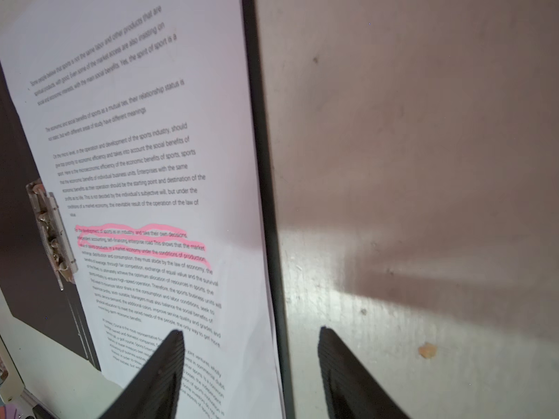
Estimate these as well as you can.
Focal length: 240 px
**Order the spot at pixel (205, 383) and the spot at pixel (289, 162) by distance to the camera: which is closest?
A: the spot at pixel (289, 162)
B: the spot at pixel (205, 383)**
A

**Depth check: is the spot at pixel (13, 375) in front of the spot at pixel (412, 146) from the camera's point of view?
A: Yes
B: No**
B

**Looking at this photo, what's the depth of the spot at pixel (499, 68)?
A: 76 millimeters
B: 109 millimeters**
A

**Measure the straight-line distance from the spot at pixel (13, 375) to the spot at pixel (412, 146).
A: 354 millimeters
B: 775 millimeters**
B

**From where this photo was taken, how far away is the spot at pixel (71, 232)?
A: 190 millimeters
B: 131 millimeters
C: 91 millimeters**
A

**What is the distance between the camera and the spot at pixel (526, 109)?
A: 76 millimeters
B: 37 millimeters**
A

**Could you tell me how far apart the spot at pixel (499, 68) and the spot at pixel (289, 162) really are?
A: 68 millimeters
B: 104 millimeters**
A

